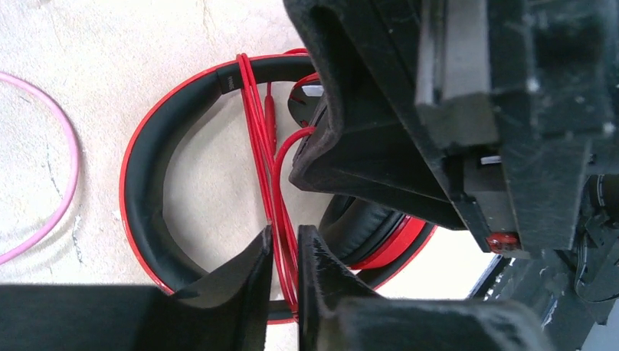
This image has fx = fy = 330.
**Question:** How far back from the lens is pixel (1, 95), in meters? Round it.
**Answer:** I'd estimate 0.19 metres.

**Question:** How far back from the lens is pixel (341, 77), in meters? Round it.
**Answer:** I'd estimate 0.06 metres.

**Question:** How far back from the lens is pixel (114, 144), in meters? Round it.
**Answer:** I'd estimate 0.21 metres.

